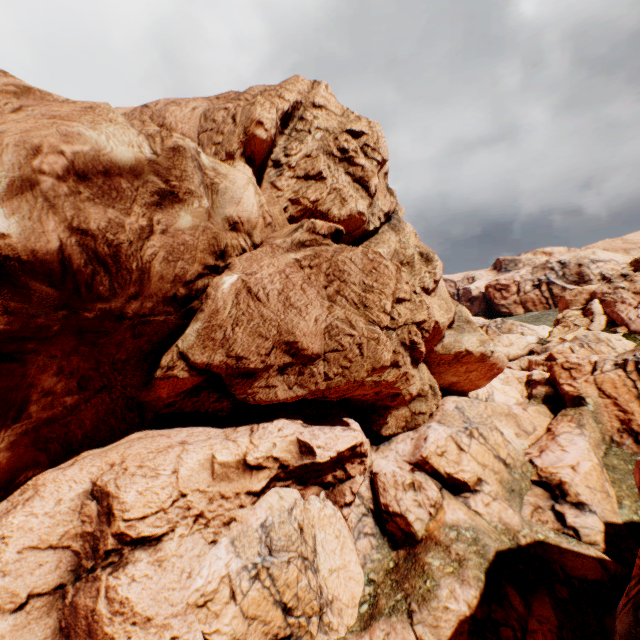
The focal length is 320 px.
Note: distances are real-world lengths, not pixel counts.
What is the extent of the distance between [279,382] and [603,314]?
41.2 metres

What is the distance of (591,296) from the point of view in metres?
40.1

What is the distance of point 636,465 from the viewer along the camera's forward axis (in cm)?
1167

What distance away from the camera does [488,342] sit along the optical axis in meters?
22.5

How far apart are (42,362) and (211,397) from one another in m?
7.55

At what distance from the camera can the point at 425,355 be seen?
75.2ft

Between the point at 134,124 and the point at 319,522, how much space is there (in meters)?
20.2

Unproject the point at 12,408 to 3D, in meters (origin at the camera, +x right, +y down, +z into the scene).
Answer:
(-10.05, 2.89, 10.46)

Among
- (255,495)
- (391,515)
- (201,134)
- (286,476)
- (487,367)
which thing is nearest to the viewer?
(255,495)

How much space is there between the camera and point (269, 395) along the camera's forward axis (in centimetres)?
1560

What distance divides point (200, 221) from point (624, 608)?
17.6 meters

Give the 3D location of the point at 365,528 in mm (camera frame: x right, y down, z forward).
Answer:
(2717, 12451, 19109)

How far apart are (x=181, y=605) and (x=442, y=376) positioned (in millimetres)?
20118

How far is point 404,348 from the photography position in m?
19.0

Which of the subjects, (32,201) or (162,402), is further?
(162,402)

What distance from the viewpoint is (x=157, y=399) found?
16.5m

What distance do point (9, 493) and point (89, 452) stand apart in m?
2.91

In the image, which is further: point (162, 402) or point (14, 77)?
point (162, 402)

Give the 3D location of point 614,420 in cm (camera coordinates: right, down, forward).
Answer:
(2157, 736, 2344)

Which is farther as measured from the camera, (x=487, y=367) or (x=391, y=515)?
(x=487, y=367)

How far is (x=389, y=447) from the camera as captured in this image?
22312mm

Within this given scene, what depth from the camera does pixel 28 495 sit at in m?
11.6

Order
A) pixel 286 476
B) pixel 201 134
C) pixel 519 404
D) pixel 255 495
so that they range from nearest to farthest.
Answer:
1. pixel 255 495
2. pixel 286 476
3. pixel 201 134
4. pixel 519 404
